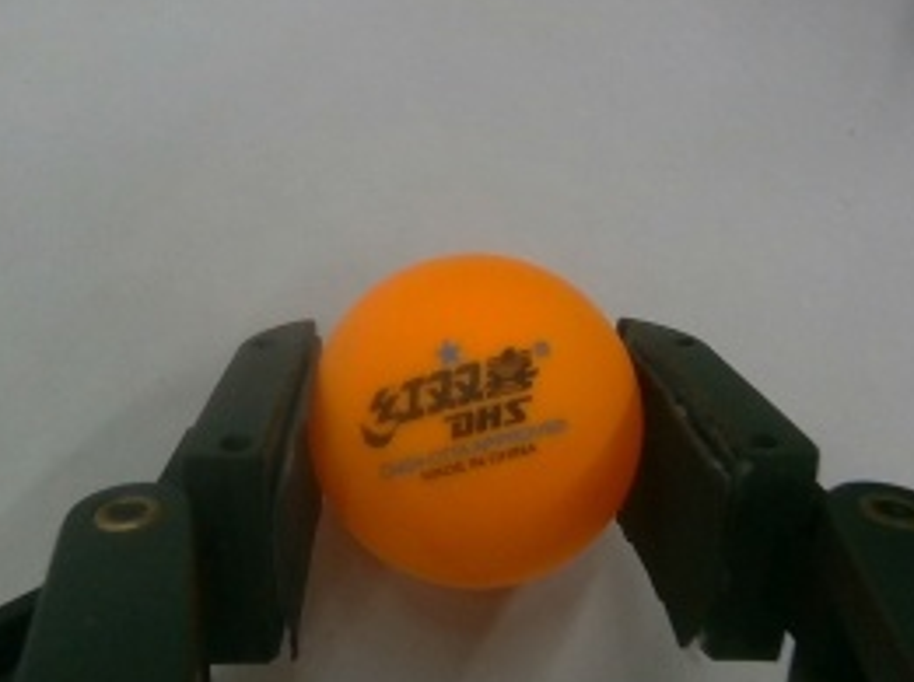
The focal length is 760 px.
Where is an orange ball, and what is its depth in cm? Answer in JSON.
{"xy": [478, 424], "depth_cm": 6.6}
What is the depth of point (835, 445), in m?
0.130
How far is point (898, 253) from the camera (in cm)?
15.8
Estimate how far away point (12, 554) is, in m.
0.099
